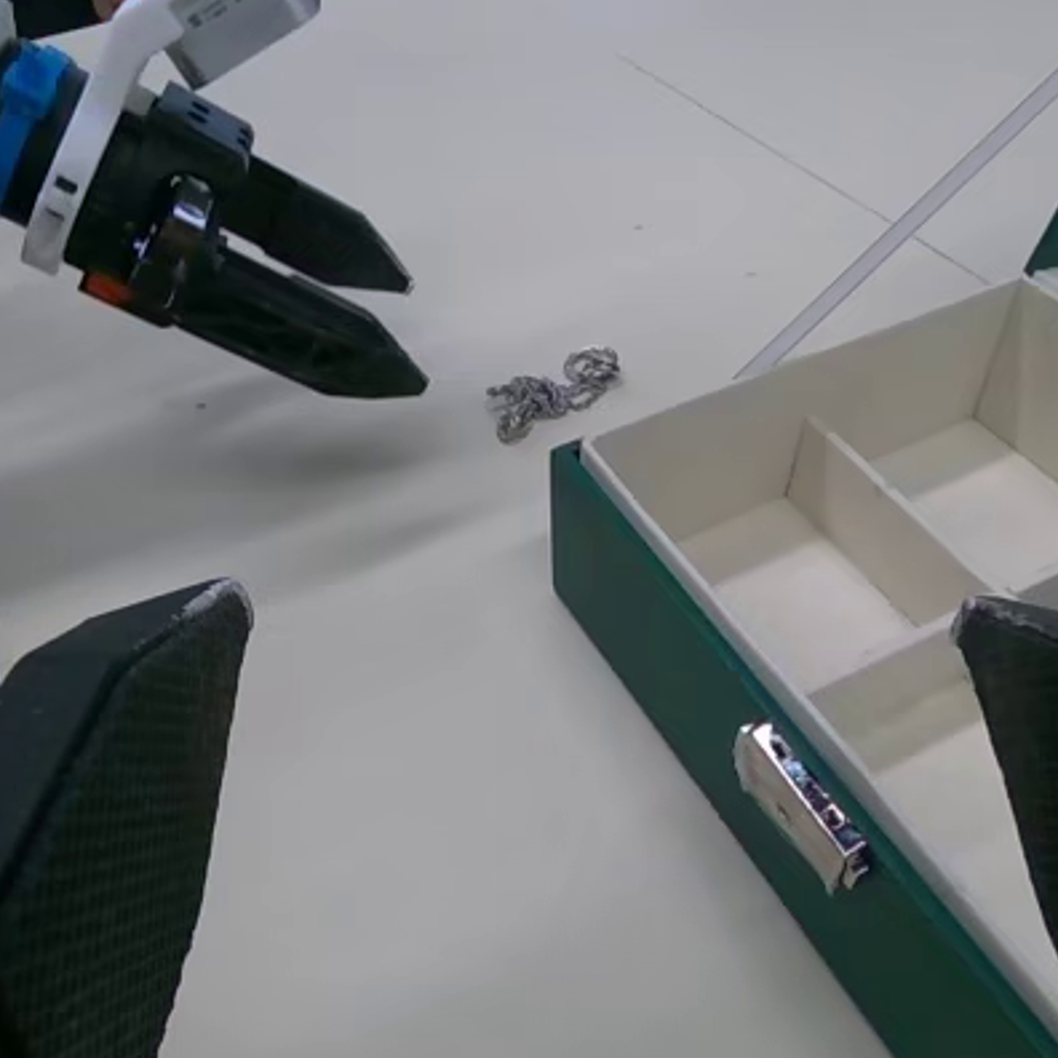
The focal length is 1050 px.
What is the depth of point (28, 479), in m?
0.358
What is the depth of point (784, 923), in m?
0.243
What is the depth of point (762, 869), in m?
0.251
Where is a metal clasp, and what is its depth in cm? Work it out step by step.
Location: (821, 829)
Edge pixels: (741, 733), (859, 878)
Apparent span = sqrt((859 - 741)**2 + (878 - 733)**2) = 187 px
True span ~ 3.6 cm
Depth = focal length * true span / apparent span = 1050 * 3.6 / 187 = 20.2 cm
